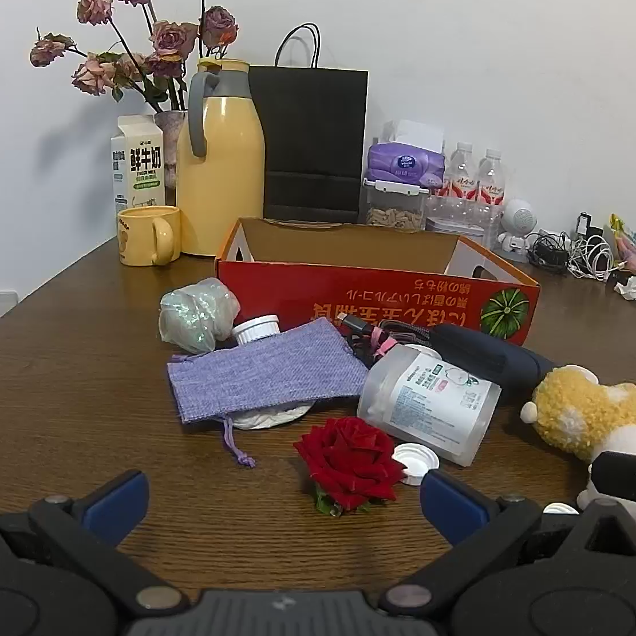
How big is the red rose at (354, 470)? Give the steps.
Physical size ≈ 5.2 cm
Edge pixels: (333, 418), (368, 504)
Apparent size = √((368 - 333)² + (504 - 418)²) = 93 px
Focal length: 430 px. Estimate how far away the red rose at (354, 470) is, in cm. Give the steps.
Distance from the camera = focal length × physical size / apparent size = 430 × 5.2 / 93 = 24.0 cm
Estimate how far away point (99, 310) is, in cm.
44.8
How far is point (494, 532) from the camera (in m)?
0.077
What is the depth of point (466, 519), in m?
0.105
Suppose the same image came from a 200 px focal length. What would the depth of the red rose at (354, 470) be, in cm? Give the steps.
Distance from the camera = focal length × physical size / apparent size = 200 × 5.2 / 93 = 11.2 cm
